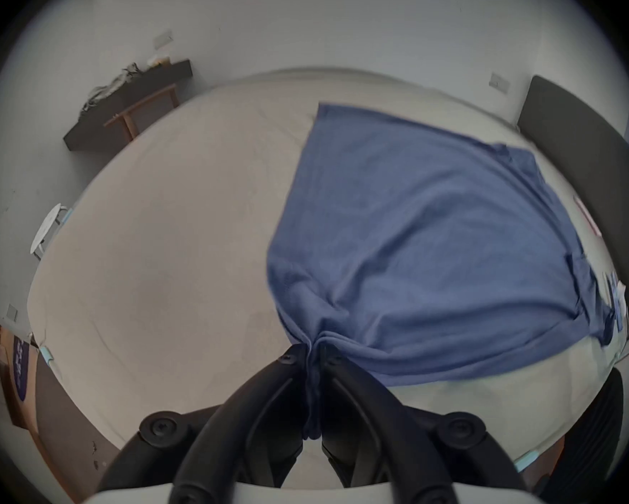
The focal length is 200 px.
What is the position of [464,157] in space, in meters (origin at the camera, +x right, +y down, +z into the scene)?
(0.281, -0.180, 0.288)

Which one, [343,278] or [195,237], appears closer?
[343,278]

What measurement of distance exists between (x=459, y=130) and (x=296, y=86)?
572mm

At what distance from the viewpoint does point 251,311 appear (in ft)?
0.513

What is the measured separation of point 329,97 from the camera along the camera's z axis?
0.480m

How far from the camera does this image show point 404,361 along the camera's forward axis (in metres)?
0.124

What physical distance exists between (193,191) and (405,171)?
0.949ft

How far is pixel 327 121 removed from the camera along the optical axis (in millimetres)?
345

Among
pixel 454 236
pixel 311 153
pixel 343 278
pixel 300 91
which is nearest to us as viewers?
pixel 343 278

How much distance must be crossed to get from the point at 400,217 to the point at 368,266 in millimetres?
72

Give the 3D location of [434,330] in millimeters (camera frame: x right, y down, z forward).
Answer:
(97, 62, 138)

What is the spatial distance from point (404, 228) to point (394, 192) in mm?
59

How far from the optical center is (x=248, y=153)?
28.3 centimetres

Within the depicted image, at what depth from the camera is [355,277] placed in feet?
0.513

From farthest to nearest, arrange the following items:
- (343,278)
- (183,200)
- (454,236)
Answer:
(183,200) > (454,236) > (343,278)

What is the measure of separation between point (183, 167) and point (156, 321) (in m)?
0.256

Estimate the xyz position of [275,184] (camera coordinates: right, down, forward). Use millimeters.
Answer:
(-47, -81, 234)

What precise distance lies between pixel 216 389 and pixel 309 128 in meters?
0.403

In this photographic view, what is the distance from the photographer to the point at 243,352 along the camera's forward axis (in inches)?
5.49

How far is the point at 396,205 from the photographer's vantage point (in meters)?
0.208

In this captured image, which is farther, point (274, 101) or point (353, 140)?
point (274, 101)

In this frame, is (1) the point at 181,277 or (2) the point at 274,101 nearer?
(1) the point at 181,277

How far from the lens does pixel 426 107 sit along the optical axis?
20.29 inches
